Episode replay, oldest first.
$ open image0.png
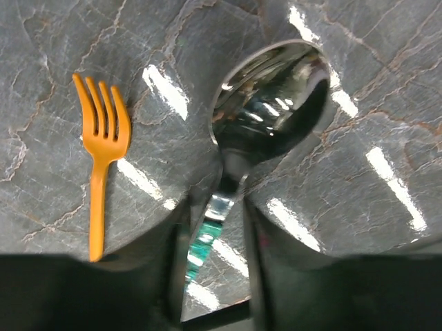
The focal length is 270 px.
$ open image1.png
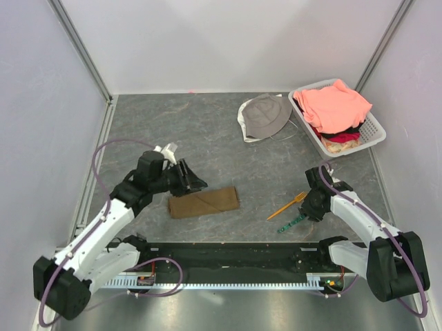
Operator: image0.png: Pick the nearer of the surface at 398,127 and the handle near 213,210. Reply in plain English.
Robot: When the surface at 398,127 and the handle near 213,210 are compared by distance to the camera, the closer is the surface at 398,127.
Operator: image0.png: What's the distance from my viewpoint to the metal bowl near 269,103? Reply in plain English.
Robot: Seen from the camera, the metal bowl near 269,103 lies at a depth of 9.9 cm.
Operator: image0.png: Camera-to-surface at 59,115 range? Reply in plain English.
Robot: The depth of the surface at 59,115 is 12.9 cm.
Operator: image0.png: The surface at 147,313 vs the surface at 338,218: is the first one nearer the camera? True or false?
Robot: True.
